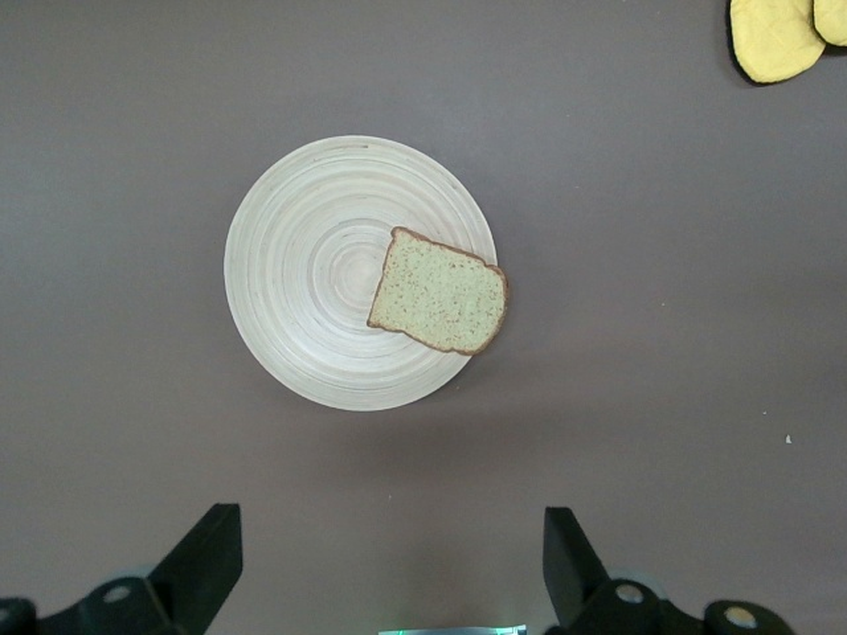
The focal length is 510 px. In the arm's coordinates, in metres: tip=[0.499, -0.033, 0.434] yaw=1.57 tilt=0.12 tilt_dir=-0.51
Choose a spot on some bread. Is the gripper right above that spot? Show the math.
Bread: pixel (440, 294)
Where the gripper would land: (439, 311)
Gap right in the image ≈ 0.001 m
Gap up in the image ≈ 0.018 m
Image right, in the arm's axes = (cos(yaw), sin(yaw)) = (cos(1.57), sin(1.57)) = (0.001, 1.000)
Image up, in the arm's axes = (-sin(yaw), cos(yaw)) = (-1.000, 0.001)
Move = gap right × image right + gap up × image up = 0.001 × (0.001, 1.000) + 0.018 × (-1.000, 0.001) = (-0.018, 0.001) m
Target = tip + move = (0.499, -0.033) + (-0.018, 0.001) = (0.481, -0.032) m
Length of the move = √((-0.018)² + 0.001²) = 0.018 m
Lined up (within 0.02 m)? 0.018 < 0.02, so yes
